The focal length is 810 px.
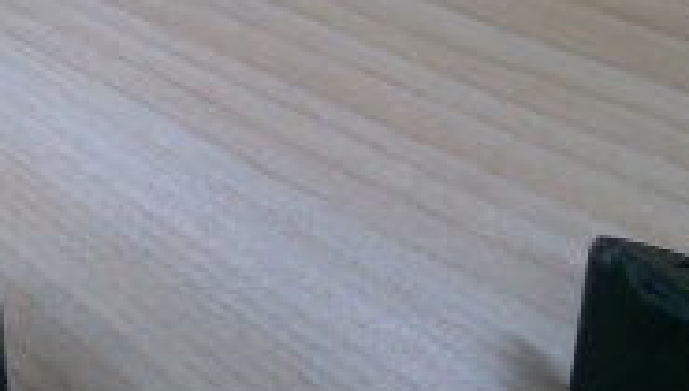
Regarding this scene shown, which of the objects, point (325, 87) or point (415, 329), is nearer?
point (415, 329)

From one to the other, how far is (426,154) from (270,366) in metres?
0.042

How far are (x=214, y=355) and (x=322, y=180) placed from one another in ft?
0.104

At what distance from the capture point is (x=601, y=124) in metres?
0.133

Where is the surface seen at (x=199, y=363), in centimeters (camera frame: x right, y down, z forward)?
(-1.9, 2.2, 10.4)

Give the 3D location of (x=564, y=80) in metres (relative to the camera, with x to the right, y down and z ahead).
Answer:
(0.034, -0.018, 0.137)

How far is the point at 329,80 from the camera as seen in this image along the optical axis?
132 millimetres

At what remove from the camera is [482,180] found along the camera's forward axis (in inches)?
4.92

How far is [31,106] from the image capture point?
123 millimetres

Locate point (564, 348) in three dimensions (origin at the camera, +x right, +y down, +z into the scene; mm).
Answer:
(29, 20, 112)

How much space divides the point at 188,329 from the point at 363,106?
0.046 metres

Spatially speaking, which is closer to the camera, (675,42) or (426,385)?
(426,385)

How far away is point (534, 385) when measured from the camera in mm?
109

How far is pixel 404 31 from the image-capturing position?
5.49 inches

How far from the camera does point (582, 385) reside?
106 millimetres

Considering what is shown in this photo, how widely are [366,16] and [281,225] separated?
43 millimetres

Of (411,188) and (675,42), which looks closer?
(411,188)

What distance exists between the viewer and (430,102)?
0.132 m

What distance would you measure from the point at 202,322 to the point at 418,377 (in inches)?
1.16

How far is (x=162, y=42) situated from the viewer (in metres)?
0.132
